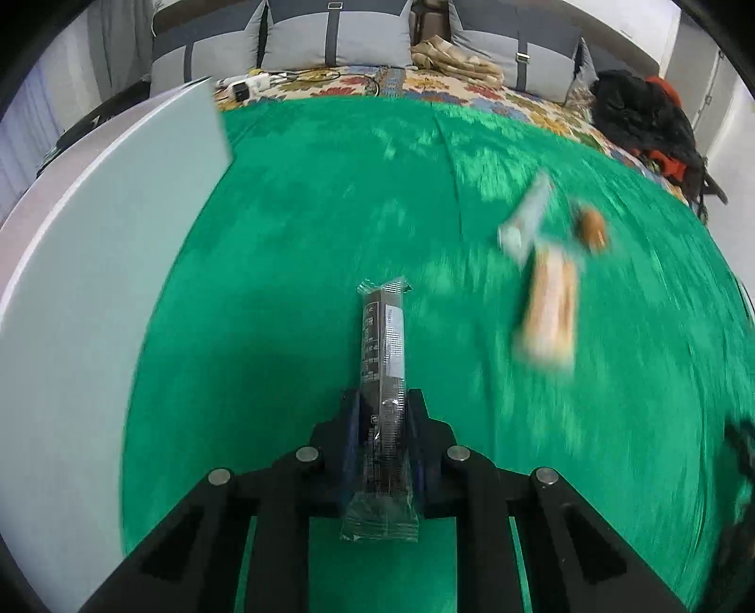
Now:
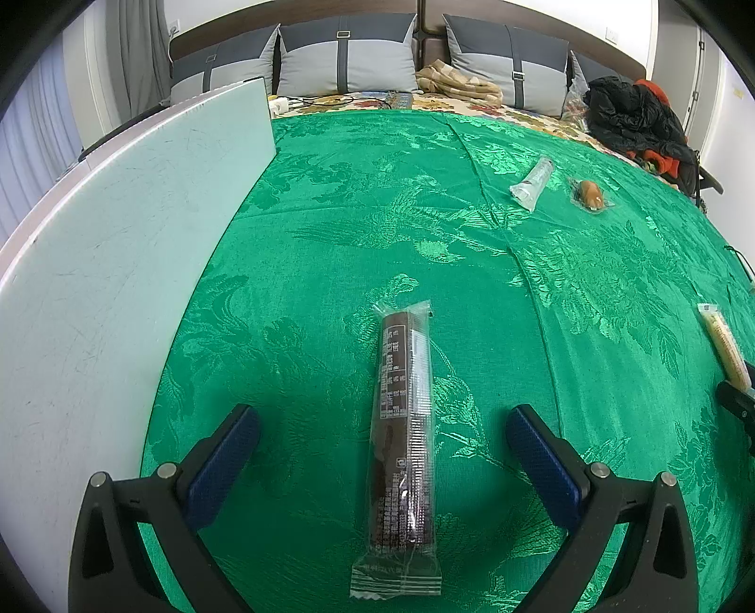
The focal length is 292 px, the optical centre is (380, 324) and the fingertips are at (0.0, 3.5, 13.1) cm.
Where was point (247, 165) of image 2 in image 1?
[195, 183]
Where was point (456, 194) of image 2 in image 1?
[426, 236]
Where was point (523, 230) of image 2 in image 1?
[501, 301]
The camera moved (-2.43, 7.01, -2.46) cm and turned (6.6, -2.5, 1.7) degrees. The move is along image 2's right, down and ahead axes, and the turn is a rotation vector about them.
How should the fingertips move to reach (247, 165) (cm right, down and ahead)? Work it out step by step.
In image 1: (195, 183)
Lens distortion: too large to triangulate
Depth by eye ≈ 21.8 cm
Right of the camera ≈ -12.3 cm
Down from the camera ≈ -14.6 cm
Offset = (right, down, depth) − fingertips = (-12.3, -14.6, 21.8) − (0.0, 3.5, 13.1) = (-12.3, -18.1, 8.7) cm
Between the fingers? no
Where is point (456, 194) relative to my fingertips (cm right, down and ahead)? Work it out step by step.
In image 1: (426, 236)
Lens distortion: too large to triangulate
Depth by eye ≈ 22.0 cm
Right of the camera ≈ 6.3 cm
Down from the camera ≈ -10.8 cm
Offset = (right, down, depth) − fingertips = (6.3, -10.8, 22.0) − (0.0, 3.5, 13.1) = (6.3, -14.3, 8.9) cm
Between the fingers? no
